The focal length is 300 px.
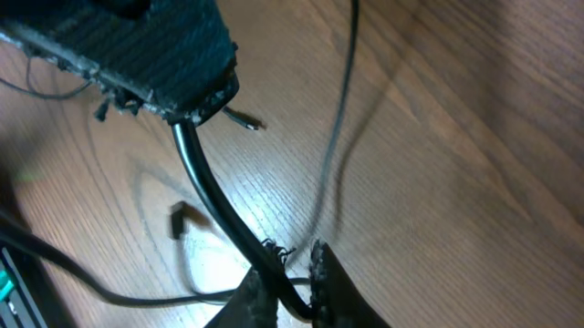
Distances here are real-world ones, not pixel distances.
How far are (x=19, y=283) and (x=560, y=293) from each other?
48.1 cm

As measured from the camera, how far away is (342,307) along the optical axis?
0.06 meters

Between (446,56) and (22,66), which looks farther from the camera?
(22,66)

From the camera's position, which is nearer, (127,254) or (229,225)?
(229,225)

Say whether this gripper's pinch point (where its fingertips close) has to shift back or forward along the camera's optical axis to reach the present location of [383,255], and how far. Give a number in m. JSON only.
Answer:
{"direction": "forward", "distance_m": 0.135}

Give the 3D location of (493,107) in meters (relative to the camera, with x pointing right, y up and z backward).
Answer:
(0.152, 0.041, -0.219)

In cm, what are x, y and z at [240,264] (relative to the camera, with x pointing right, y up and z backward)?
(-4.3, -9.0, -26.2)

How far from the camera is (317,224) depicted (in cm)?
24.6

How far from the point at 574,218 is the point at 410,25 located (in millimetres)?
182

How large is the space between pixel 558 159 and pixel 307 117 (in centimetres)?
18.4

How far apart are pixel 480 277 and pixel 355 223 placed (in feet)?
0.31

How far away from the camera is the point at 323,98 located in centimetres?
25.5

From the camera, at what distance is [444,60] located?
23.1 cm

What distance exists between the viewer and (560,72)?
0.21 meters

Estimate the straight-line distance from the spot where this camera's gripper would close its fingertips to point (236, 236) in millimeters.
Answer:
29

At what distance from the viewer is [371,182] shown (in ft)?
0.78

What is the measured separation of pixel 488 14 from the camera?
0.23m

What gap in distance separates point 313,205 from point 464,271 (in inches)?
4.76

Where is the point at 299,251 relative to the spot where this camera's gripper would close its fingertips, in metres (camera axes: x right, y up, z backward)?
(0.009, -0.040, -0.154)

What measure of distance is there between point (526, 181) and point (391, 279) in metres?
0.12

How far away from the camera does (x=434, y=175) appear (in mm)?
226

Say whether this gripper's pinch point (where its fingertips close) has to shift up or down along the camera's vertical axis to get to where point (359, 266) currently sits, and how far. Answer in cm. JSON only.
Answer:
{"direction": "down", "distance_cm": 4.8}

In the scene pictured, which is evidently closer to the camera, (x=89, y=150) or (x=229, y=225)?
(x=229, y=225)

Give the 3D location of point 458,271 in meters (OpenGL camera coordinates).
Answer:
(0.124, -0.080, -0.215)

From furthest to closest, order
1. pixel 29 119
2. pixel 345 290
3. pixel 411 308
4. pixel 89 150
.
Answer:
pixel 29 119
pixel 89 150
pixel 411 308
pixel 345 290

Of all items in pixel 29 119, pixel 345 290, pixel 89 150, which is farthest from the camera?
pixel 29 119

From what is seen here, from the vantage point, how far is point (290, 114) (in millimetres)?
262
